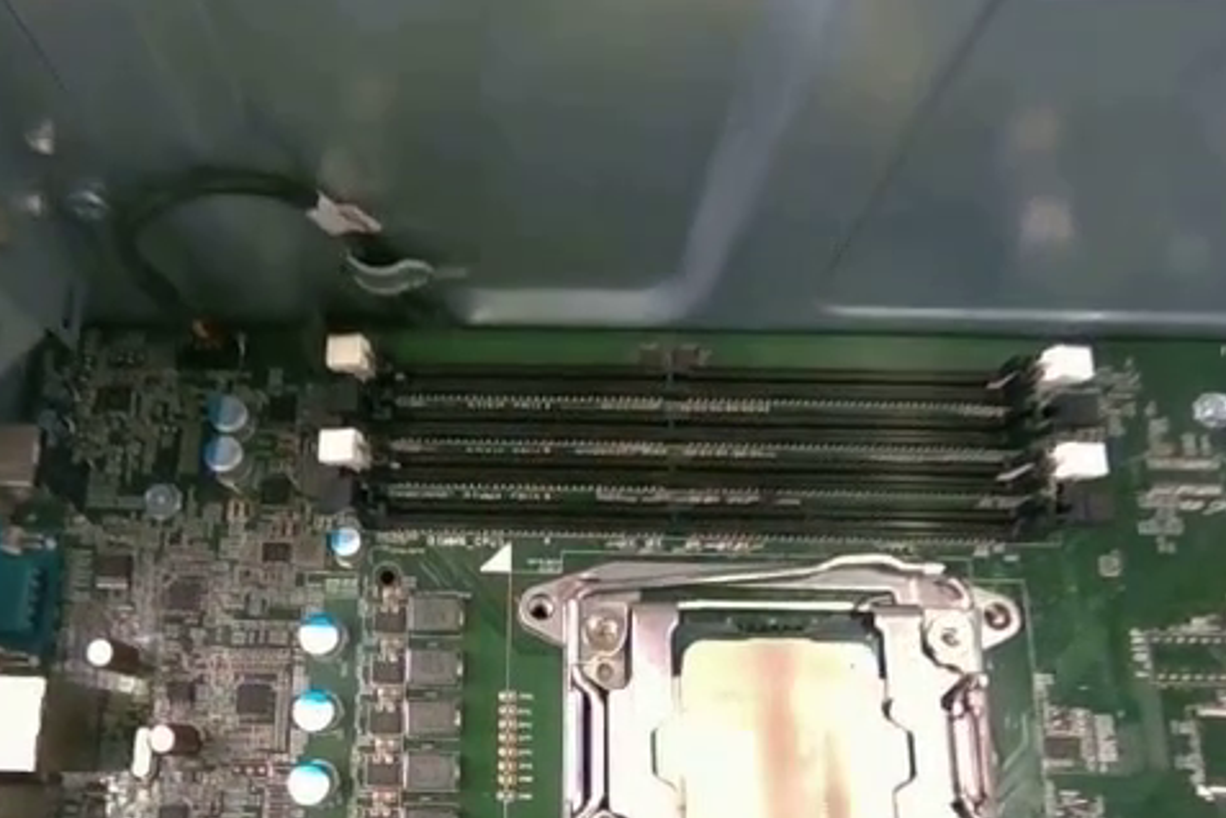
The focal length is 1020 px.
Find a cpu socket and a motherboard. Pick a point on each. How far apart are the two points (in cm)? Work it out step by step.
Cpu socket: pixel (780, 760), depth ≈ 19.5 cm
Motherboard: pixel (877, 652), depth ≈ 20.3 cm
Gap across the image ≈ 2.9 cm
Depth gap = 20.3 − 19.5 = 0.8 cm
Distance = √(gap across the image² + depth gap²) = √(2.9² + 0.8²) = 3.0 cm
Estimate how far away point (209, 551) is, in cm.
21.7
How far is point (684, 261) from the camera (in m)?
0.20
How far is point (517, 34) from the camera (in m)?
0.14
